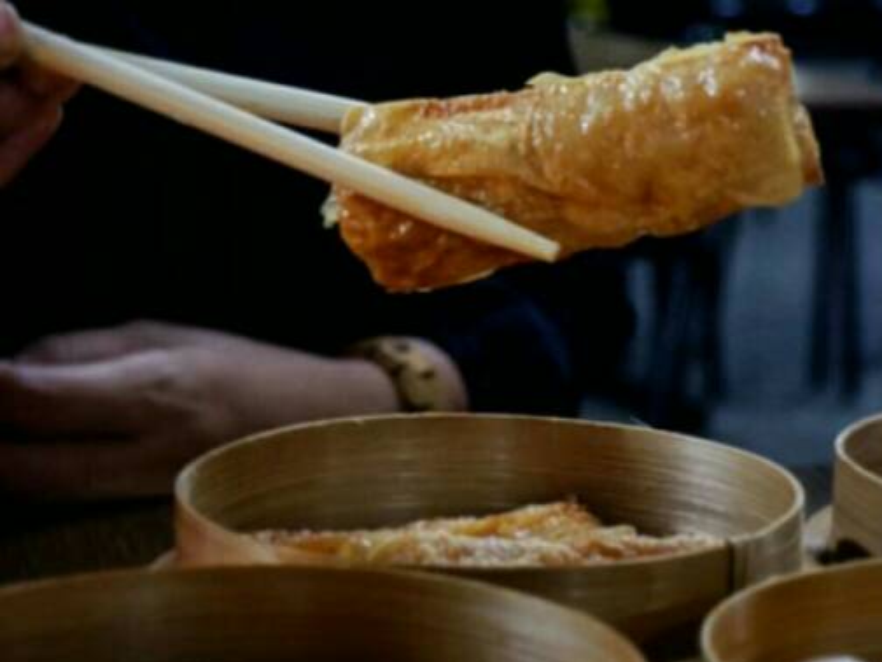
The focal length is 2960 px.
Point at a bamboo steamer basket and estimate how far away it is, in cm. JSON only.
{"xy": [497, 484], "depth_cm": 75.0}
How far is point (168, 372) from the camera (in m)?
0.944
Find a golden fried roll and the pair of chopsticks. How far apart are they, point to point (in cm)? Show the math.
Golden fried roll: at (587, 158), depth ≈ 68.0 cm
Pair of chopsticks: at (270, 139), depth ≈ 65.5 cm
Offset across the image ≈ 7.0 cm
Depth offset = 68.0 - 65.5 = 2.5 cm
Total distance = √(offset across the image² + depth offset²) = √(7.0² + 2.5²) = 7.4 cm
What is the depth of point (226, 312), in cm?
103.6
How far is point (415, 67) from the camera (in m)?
1.017
